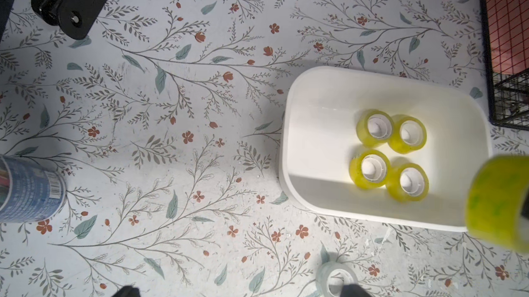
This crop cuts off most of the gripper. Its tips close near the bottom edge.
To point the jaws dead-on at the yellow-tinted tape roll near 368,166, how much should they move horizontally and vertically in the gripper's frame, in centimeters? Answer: 18.8 cm to the right; 3.8 cm down
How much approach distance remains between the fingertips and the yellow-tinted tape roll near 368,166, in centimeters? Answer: 21.4 cm
